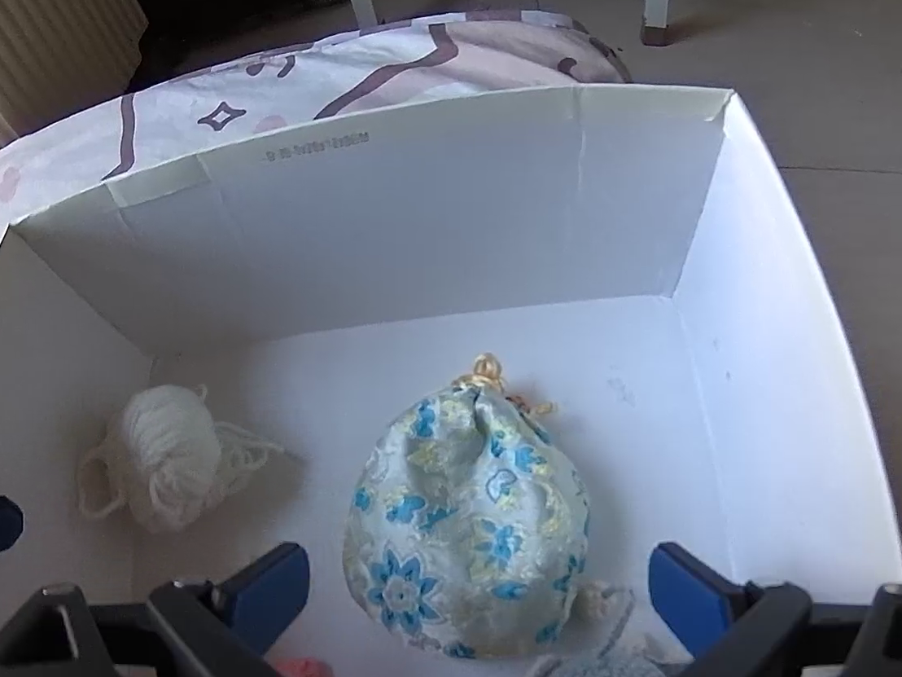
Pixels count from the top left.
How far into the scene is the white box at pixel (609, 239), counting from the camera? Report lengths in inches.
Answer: 8.9 inches
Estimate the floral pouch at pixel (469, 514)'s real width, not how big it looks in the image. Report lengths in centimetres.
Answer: 9.1 centimetres
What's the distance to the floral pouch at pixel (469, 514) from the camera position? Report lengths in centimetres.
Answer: 20.5 centimetres
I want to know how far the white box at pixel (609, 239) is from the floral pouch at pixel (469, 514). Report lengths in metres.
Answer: 0.116 metres
